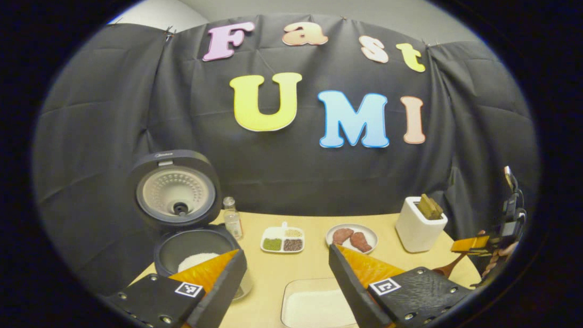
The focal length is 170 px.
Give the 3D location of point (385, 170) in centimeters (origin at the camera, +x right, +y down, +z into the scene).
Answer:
(52.6, 3.9, 85.4)

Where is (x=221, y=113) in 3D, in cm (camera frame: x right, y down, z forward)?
(-36.1, -30.2, 80.2)

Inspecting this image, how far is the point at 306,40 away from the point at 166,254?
121.9 centimetres

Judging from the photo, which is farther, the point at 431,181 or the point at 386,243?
the point at 431,181

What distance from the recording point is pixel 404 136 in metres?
0.809

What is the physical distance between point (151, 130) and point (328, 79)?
107.2 cm

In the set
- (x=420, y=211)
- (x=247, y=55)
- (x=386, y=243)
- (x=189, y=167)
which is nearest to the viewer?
(x=189, y=167)

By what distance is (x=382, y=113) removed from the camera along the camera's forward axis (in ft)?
2.576

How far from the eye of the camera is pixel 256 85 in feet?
2.530

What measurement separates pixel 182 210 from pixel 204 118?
0.614 m

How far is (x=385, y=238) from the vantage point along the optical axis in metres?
0.588

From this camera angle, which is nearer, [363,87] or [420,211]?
[420,211]

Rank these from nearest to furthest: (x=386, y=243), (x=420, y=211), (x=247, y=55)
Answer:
(x=420, y=211)
(x=386, y=243)
(x=247, y=55)

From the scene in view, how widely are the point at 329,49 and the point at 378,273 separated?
3.368 ft

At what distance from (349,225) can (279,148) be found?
53.7cm

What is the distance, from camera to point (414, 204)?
542mm

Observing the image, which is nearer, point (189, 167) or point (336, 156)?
point (189, 167)

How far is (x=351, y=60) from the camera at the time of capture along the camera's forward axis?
725 millimetres

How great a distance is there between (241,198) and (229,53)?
37.84 inches

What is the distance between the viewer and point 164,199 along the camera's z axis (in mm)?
360

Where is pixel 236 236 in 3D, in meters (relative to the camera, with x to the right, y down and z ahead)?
(-0.224, 0.337, 0.610)

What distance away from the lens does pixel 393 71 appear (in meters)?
0.723

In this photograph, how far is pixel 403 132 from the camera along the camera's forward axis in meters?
0.804
